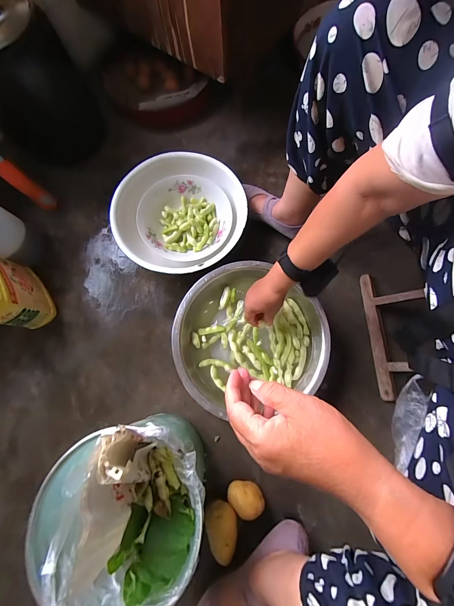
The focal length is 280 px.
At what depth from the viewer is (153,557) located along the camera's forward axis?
1.387ft

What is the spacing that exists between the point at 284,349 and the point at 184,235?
344mm

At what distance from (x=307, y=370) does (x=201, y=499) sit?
28.5 cm

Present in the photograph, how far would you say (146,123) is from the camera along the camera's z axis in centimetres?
71.0

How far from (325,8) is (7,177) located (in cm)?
97.5

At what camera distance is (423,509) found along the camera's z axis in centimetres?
18.6

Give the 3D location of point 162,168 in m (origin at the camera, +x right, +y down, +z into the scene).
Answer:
(-0.149, -0.330, 0.626)

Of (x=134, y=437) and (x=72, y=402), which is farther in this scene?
(x=72, y=402)

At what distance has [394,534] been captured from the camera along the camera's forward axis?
186 mm

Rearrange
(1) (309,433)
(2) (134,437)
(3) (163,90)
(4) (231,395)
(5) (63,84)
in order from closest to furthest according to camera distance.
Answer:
(1) (309,433) → (4) (231,395) → (2) (134,437) → (5) (63,84) → (3) (163,90)

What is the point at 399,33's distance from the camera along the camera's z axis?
23.9cm

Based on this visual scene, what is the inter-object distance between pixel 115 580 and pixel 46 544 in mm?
99

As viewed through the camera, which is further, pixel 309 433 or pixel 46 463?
pixel 46 463

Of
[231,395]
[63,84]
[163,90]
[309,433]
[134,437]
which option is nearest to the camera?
[309,433]

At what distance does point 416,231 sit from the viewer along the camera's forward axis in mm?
359

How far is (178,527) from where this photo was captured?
438 millimetres

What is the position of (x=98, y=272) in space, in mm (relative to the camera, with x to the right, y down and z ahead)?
(-304, -90, 686)

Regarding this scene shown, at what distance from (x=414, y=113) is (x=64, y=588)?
65.0 cm

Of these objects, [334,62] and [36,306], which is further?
[36,306]

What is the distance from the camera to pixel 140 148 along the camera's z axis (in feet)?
2.388

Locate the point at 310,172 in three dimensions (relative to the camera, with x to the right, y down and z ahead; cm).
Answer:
(13.8, -21.8, 41.8)

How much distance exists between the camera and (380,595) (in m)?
0.300

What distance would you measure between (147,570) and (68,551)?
105 millimetres
